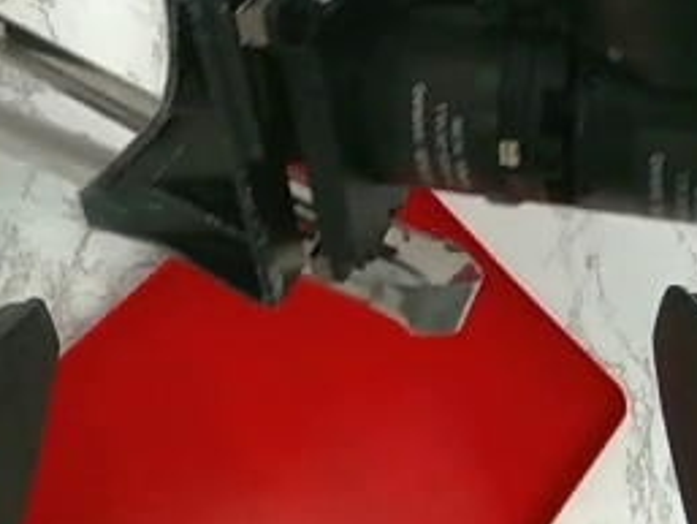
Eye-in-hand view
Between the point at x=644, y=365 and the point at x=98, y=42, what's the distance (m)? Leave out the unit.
0.31

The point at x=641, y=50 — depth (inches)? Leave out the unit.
8

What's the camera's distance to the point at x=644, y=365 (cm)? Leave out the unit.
53

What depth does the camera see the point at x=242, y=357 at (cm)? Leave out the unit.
45

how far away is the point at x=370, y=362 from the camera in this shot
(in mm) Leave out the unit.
474

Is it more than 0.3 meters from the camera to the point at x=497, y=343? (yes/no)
Yes

